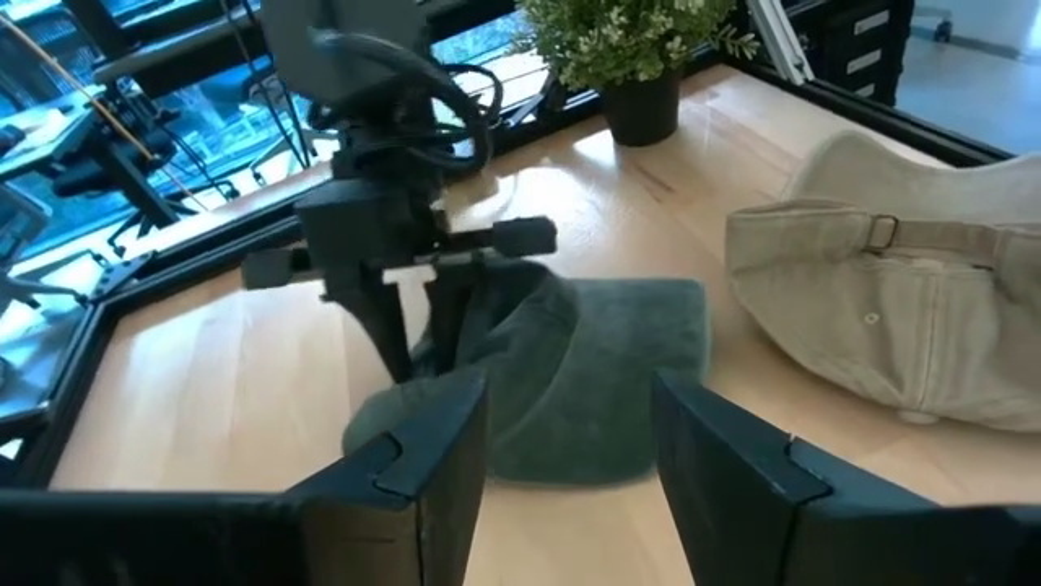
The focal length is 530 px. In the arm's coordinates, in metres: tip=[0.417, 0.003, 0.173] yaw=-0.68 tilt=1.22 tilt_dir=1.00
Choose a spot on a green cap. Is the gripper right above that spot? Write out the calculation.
Green cap: pixel (610, 367)
Spot straight below the gripper: below the picture
Error right in the picture ~ -0.005 m
Error up in the picture ~ 0.136 m
Picture right, in the arm's axes = (cos(yaw), sin(yaw)) = (cos(-0.68), sin(-0.68)) = (0.778, -0.629)
Picture up, in the arm's axes = (-sin(yaw), cos(yaw)) = (0.629, 0.778)
Move = error right * picture right + error up * picture up = -0.005 * (0.778, -0.629) + 0.136 * (0.629, 0.778) = (0.082, 0.109) m
Goal = tip + move = (0.417, 0.003) + (0.082, 0.109) = (0.499, 0.112) m
Distance to move = sqrt(0.082**2 + 0.109**2) = 0.136 m
Lined up (within 0.02 m)? 0.136 >= 0.02, so no
